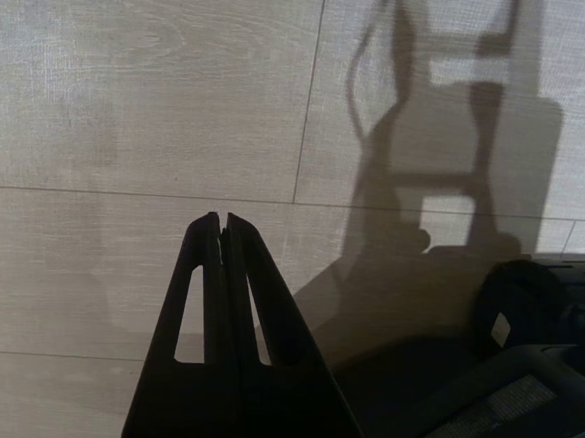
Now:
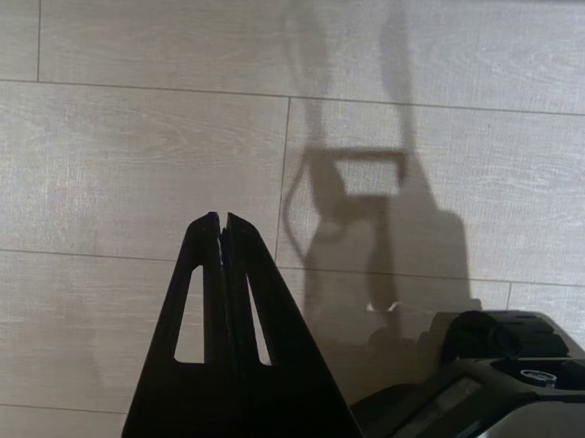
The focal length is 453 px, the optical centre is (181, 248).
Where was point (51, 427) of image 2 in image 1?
[41, 372]
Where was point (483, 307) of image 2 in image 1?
[536, 249]
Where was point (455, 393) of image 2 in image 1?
[515, 397]
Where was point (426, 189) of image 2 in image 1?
[494, 106]
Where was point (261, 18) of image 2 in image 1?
out of view
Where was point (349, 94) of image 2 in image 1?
out of view
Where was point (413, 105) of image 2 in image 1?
out of view
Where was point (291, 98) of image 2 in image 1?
out of view
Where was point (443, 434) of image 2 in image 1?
out of view
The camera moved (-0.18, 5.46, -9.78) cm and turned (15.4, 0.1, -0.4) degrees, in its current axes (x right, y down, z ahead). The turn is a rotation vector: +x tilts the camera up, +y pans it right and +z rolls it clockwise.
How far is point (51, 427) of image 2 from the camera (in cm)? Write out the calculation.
Same point in image 1: (41, 372)
Lens distortion: small
Corrected for the turn = (41, 372) rotated by (-15.4, -0.1, 0.4) degrees = (22, 516)
Disparity in y = 516 − 427 = 89 px
Pixels from centre = 516 − 248 = 268 px
Depth = (focal length × move down − pixels from centre × move ahead) / disparity = (453 × 5.46 − 268 × (-9.78)) / 89 = (2473.38 − (-2621.04)) / 89 = 5094.42 / 89 = 57.2 cm
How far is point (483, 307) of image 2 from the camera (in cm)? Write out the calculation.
Same point in image 1: (536, 249)
Lens distortion: small
Corrected for the turn = (536, 249) rotated by (-15.4, -0.1, 0.4) degrees = (548, 376)
Disparity in y = 376 − 307 = 69 px
Pixels from centre = 376 − 248 = 128 px
Depth = (focal length × move down − pixels from centre × move ahead) / disparity = (453 × 5.46 − 128 × (-9.78)) / 69 = (2473.38 − (-1251.84)) / 69 = 3725.22 / 69 = 54.0 cm
